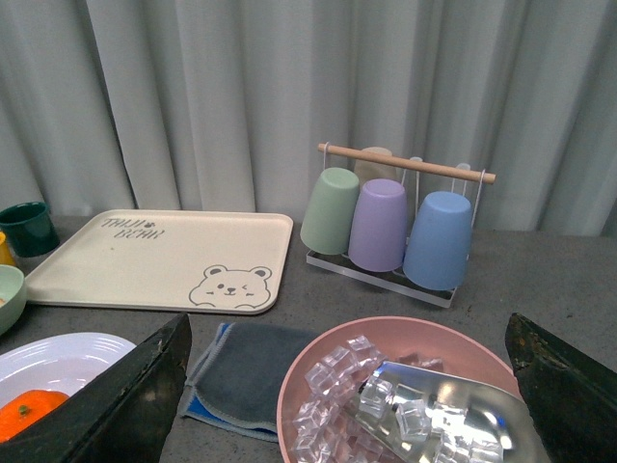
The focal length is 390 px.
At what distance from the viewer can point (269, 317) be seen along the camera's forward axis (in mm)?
514

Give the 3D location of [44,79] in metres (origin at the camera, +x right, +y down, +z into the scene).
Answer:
(-0.425, -0.252, 0.612)

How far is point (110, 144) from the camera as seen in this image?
682mm

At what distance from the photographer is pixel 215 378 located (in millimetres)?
413

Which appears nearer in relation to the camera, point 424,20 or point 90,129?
point 424,20

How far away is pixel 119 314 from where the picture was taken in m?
0.519

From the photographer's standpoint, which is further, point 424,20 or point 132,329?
point 424,20

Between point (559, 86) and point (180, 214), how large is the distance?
2.245 ft

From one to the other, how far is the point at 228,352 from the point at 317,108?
1.292 feet

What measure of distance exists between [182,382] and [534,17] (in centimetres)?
70.6

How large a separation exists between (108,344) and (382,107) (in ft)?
1.727

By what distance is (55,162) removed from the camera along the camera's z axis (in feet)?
2.376

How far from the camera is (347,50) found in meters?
0.590

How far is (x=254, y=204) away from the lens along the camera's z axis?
2.411ft

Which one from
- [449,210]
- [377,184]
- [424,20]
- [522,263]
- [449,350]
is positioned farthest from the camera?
[522,263]

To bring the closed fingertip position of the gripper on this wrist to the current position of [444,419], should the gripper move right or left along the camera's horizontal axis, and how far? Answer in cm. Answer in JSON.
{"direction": "right", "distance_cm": 9.7}

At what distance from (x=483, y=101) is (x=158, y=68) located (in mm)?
533

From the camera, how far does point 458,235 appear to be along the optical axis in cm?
44.4

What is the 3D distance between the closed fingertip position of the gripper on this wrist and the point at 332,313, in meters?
0.429

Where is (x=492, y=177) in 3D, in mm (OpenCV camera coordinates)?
(228, -72, 475)

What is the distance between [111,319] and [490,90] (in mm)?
658

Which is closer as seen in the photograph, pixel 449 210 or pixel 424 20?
pixel 449 210

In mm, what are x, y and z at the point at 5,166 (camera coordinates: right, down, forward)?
(-569, -131, 713)

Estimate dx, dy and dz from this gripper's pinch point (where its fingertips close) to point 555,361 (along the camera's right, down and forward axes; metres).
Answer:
(0.045, 0.004, -0.019)

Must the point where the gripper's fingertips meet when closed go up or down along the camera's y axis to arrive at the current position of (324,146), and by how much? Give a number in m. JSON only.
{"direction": "up", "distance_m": 0.156}

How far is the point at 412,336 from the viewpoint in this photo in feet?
1.209

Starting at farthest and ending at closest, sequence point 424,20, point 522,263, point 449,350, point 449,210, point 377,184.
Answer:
point 522,263
point 424,20
point 377,184
point 449,210
point 449,350
